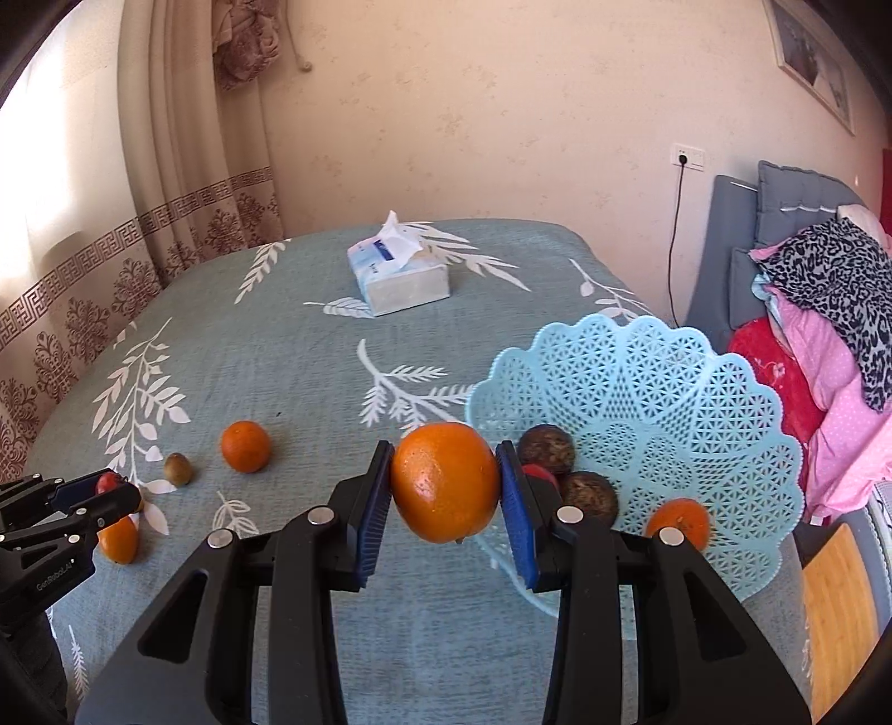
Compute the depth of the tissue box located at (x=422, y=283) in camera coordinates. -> 14.2 inches
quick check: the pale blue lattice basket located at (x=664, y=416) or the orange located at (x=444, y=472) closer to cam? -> The orange
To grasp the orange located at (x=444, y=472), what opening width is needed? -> 1.4 inches
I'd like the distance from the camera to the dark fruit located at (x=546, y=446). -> 7.6 inches
